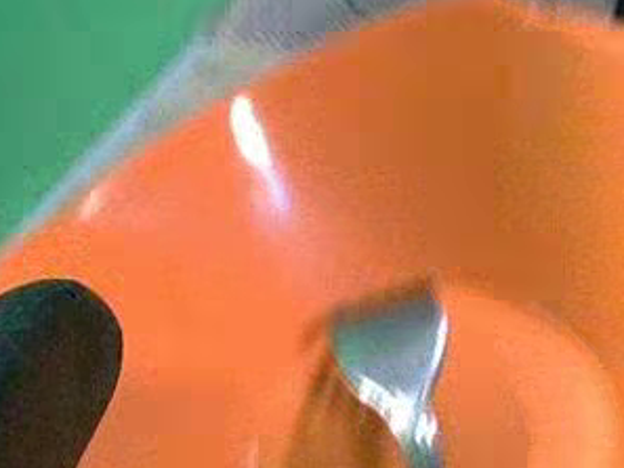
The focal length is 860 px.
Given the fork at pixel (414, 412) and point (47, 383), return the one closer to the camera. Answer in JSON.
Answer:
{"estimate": "point (47, 383)"}
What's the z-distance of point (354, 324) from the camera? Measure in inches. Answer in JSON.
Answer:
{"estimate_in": 8.8}
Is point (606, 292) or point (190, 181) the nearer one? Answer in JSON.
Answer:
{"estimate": "point (606, 292)"}
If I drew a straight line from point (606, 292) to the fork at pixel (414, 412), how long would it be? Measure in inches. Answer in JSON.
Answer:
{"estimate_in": 2.0}
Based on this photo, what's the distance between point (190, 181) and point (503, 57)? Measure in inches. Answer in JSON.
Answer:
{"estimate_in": 3.3}
